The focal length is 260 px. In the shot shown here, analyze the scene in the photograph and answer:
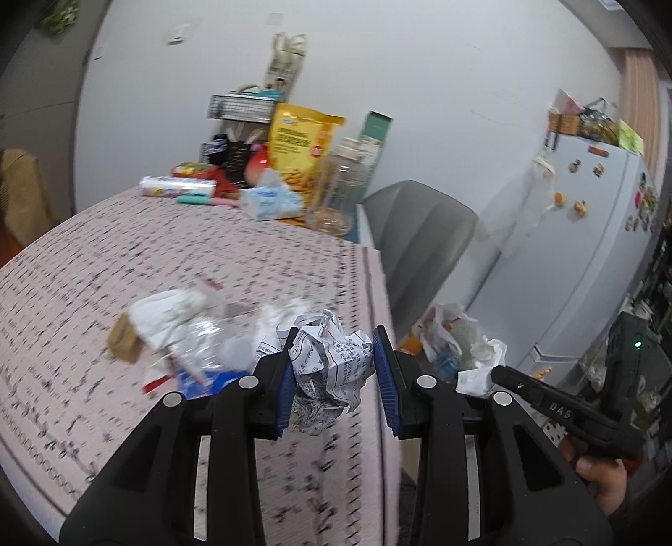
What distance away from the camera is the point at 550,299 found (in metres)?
0.729

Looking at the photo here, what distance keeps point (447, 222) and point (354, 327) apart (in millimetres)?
574

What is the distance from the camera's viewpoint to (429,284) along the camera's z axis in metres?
0.714

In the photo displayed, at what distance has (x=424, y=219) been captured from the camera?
87.3 cm

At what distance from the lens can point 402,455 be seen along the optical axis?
0.211 m

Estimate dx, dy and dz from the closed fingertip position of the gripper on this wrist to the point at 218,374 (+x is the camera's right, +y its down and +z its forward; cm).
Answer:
(-10.8, 6.2, 7.7)

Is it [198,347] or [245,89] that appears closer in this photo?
[198,347]

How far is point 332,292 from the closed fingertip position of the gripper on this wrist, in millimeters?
288

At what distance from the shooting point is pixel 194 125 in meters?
0.895

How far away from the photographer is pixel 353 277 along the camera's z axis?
0.477 m

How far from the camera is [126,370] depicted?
18.3cm

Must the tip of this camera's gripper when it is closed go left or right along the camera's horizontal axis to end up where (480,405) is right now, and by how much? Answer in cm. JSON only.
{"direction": "right", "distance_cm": 4.8}

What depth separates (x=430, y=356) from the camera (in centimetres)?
107.7

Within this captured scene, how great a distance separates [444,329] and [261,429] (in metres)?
1.099

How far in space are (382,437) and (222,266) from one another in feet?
1.087

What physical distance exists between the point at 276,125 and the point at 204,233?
405 millimetres

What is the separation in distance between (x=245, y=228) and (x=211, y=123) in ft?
2.453

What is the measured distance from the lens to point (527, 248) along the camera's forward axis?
903mm

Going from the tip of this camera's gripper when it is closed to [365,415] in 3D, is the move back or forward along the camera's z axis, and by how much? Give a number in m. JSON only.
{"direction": "forward", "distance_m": 0.112}

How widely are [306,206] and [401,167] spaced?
0.542 m

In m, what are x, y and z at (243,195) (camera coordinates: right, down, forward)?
(-0.214, -0.172, 0.561)

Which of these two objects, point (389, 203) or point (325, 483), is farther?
point (389, 203)

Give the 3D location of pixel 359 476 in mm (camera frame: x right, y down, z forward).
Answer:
(22, 188, 179)

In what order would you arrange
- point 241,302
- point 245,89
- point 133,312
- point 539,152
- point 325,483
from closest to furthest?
point 325,483, point 133,312, point 241,302, point 245,89, point 539,152

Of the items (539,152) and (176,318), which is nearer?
(176,318)

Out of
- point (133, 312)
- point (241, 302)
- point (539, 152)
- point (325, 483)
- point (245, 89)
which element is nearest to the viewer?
point (325, 483)

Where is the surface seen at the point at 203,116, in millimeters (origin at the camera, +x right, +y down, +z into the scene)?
(-574, -665, 877)
